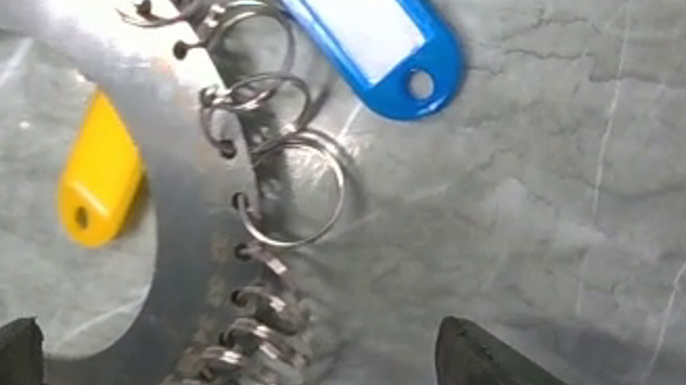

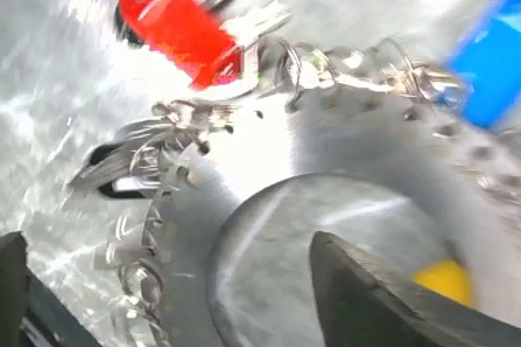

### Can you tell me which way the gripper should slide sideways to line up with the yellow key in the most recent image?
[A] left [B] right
B

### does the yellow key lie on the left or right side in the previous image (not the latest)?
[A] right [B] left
B

